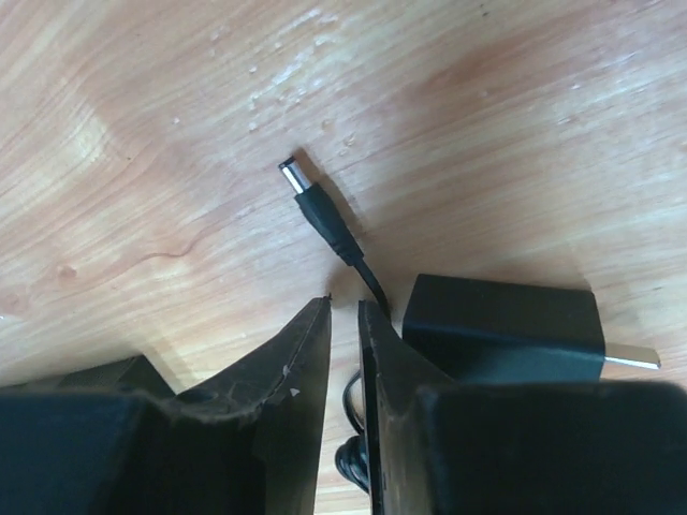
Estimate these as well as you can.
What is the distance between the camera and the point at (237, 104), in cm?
13

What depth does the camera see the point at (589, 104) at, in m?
0.10

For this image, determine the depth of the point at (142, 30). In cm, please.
13

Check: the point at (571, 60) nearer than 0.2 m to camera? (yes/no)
Yes.

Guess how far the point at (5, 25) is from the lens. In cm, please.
14

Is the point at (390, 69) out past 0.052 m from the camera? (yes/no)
Yes.

